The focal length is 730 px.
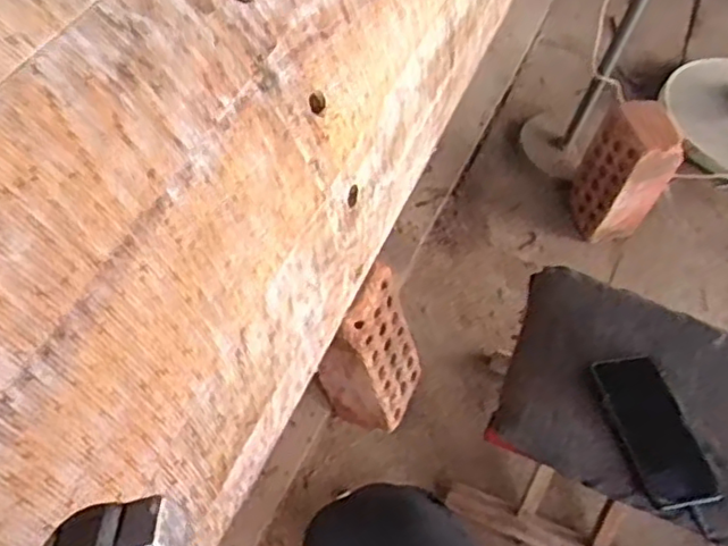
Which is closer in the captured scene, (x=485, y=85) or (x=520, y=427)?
(x=520, y=427)

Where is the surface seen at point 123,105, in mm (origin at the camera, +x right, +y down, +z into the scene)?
(-130, -91, 388)

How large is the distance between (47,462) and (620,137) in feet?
3.152

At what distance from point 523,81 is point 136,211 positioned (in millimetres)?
1253

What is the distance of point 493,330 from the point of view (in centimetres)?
110.8

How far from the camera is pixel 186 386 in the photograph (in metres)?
0.415

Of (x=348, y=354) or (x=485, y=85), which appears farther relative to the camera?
(x=485, y=85)

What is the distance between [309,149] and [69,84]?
0.173 meters

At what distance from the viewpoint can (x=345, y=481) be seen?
0.999 metres

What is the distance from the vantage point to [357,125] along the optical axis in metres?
0.550

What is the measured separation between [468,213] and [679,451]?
58.4 cm

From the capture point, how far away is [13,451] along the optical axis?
1.078ft

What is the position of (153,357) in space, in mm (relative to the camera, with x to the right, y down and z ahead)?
(-113, 45, 392)

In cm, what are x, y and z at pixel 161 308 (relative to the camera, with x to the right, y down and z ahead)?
(-11.0, 1.9, 39.6)

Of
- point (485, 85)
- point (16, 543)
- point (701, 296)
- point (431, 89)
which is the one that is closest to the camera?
point (16, 543)

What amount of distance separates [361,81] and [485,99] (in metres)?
0.851

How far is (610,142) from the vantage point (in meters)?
1.099

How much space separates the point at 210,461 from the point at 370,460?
563 millimetres

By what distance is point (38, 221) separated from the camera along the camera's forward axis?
13.64 inches

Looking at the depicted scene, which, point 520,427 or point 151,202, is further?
point 520,427

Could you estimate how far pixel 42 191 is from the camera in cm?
35.0

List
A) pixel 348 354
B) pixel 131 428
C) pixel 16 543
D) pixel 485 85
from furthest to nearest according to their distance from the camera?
1. pixel 485 85
2. pixel 348 354
3. pixel 131 428
4. pixel 16 543

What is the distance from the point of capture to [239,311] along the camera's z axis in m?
0.450
